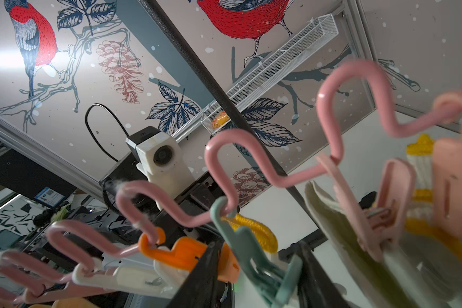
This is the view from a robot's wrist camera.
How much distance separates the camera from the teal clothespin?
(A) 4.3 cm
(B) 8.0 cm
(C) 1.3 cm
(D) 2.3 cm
B
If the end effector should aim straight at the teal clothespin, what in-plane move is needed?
Right 0.8 cm; down 0.0 cm.
